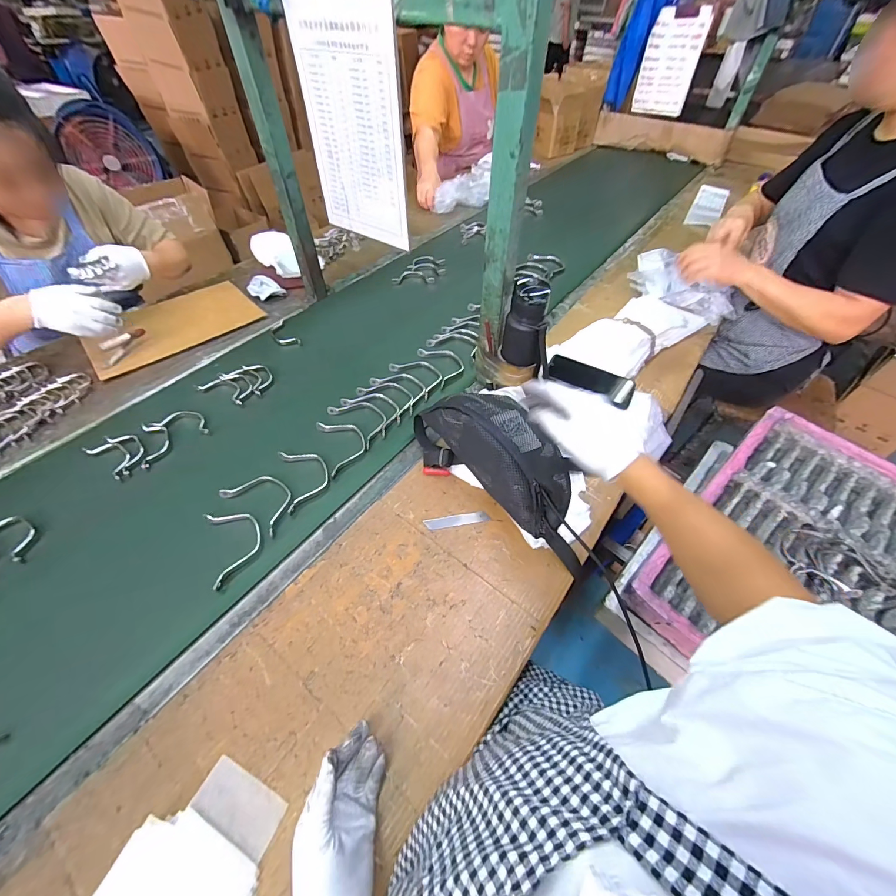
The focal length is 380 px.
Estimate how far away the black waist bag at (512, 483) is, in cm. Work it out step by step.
Endpoints: (415, 437), (578, 558)
True size ~ 33.0 cm
Apparent size = sqrt((578 - 415)**2 + (558 - 437)**2) = 203 px
Depth = focal length * true size / apparent size = 380 * 33.0 / 203 = 61.8 cm
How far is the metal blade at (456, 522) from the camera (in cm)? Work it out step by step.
Endpoints: (424, 526), (488, 516)
True size ~ 10.4 cm
Apparent size = sqrt((488 - 424)**2 + (526 - 516)**2) = 65 px
Depth = focal length * true size / apparent size = 380 * 10.4 / 65 = 60.8 cm
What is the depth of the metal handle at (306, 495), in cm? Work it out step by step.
Endpoints: (292, 454), (292, 515)
True size ~ 10.4 cm
Apparent size = 515 - 454 = 61 px
Depth = focal length * true size / apparent size = 380 * 10.4 / 61 = 64.8 cm
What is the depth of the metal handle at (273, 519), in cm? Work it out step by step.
Endpoints: (219, 491), (274, 536)
True size ~ 11.6 cm
Apparent size = sqrt((274 - 219)**2 + (536 - 491)**2) = 71 px
Depth = focal length * true size / apparent size = 380 * 11.6 / 71 = 62.1 cm
